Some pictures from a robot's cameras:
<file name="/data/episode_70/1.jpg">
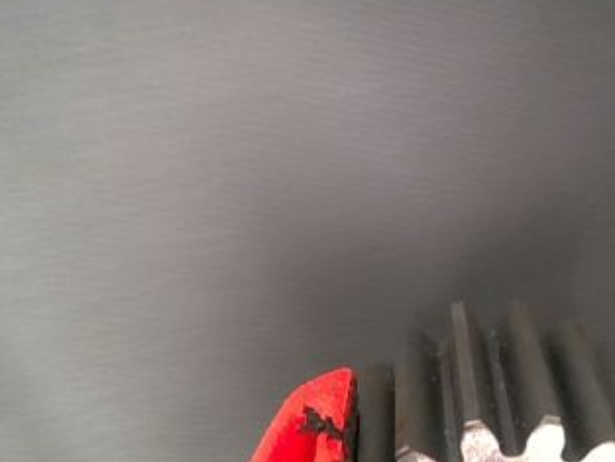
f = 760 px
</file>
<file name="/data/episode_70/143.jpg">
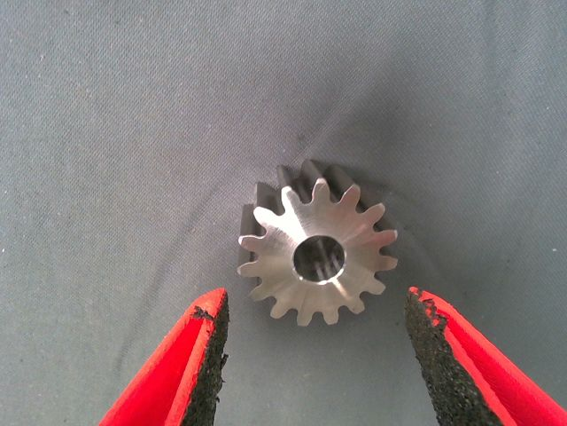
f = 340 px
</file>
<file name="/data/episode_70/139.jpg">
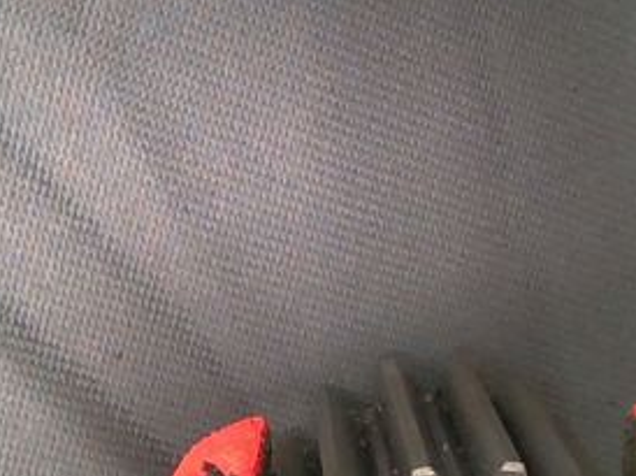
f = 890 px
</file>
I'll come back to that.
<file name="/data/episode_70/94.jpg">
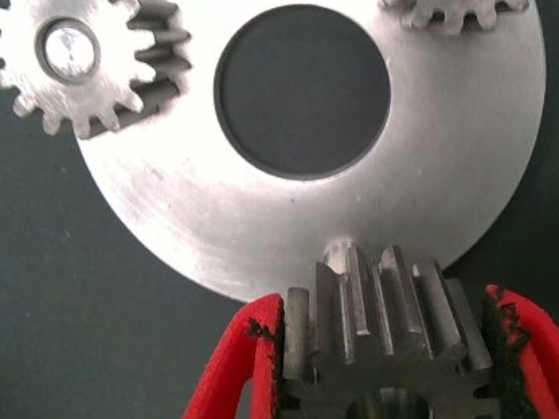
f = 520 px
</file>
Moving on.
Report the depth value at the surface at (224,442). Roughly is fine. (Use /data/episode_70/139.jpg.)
about 0.08 m
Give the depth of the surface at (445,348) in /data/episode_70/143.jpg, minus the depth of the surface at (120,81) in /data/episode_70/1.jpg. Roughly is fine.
-0.03 m
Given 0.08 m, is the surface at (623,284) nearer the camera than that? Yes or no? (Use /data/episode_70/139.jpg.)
no
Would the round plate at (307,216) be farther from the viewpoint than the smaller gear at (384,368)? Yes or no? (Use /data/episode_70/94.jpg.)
yes
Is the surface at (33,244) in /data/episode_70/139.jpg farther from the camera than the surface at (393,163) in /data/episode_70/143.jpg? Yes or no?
no
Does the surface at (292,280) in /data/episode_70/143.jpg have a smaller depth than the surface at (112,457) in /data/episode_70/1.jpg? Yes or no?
yes
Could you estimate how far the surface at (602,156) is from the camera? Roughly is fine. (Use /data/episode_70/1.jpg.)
about 0.11 m
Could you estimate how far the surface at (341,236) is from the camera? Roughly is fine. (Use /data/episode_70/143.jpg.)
about 0.10 m
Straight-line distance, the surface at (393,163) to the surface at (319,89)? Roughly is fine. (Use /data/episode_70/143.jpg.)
about 0.04 m
